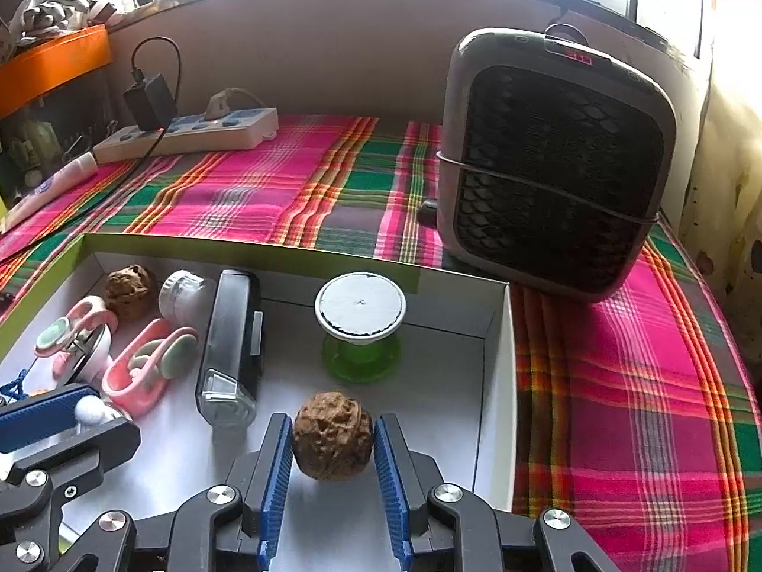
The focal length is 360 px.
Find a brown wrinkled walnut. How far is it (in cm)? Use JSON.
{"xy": [331, 426], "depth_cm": 11.1}
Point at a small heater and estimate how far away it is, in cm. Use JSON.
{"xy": [557, 140], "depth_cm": 11.6}
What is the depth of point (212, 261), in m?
0.17
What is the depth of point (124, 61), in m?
0.40
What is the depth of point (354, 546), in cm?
10.8
